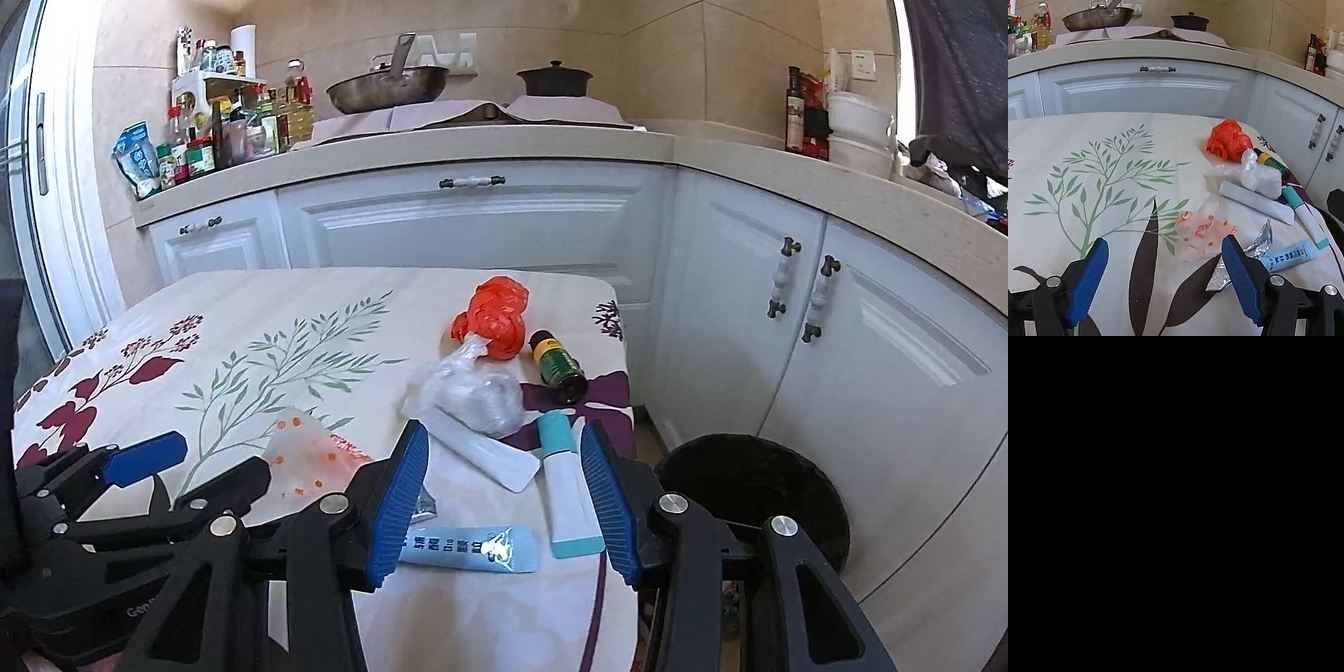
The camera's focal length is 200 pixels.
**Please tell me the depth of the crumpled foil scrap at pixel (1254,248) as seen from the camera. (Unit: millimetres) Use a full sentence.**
The camera is separated from the crumpled foil scrap at pixel (1254,248) by 143 mm.

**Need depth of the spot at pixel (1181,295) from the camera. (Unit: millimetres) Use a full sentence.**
The distance between the lens and the spot at pixel (1181,295) is 122 mm.

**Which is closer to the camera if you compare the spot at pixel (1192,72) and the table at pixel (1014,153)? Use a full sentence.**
Of the spot at pixel (1192,72) and the table at pixel (1014,153), the shallower in depth is the table at pixel (1014,153).

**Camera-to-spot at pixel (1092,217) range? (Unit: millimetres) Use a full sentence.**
Seen from the camera, the spot at pixel (1092,217) lies at a depth of 174 mm.

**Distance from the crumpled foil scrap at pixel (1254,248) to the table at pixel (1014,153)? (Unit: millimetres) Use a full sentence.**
The straight-line distance between the table at pixel (1014,153) and the crumpled foil scrap at pixel (1254,248) is 371 mm.

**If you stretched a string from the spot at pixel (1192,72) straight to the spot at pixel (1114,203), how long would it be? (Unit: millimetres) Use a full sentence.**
The spot at pixel (1192,72) and the spot at pixel (1114,203) are 601 mm apart.

